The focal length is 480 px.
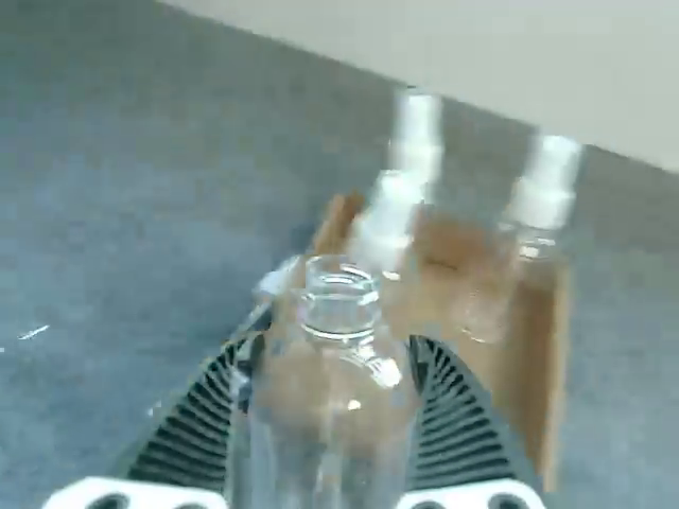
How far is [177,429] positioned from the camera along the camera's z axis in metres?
0.085

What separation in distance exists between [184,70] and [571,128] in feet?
1.174

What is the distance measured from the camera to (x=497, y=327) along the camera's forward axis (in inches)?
12.39

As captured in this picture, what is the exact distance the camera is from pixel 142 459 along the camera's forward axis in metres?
0.079

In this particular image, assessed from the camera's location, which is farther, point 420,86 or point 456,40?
point 420,86

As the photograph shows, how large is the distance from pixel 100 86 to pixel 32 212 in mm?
144

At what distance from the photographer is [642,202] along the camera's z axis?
40.1cm

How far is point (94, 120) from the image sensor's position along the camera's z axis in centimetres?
39.1

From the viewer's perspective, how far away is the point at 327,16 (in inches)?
17.62

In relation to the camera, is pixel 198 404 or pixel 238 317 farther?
pixel 238 317

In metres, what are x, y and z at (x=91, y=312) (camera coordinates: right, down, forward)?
(-0.159, 0.035, 0.295)

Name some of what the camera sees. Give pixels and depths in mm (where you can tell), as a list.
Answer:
- box (536, 350): 283 mm
- clear bottle (336, 370)

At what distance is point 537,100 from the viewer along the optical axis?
431 millimetres

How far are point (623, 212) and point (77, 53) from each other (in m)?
0.497

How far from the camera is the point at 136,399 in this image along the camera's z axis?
0.267 meters

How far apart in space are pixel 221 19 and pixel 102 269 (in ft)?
1.013

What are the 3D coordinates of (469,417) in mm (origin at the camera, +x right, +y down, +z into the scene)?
(22, 31, 91)

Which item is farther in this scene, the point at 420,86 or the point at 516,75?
the point at 420,86
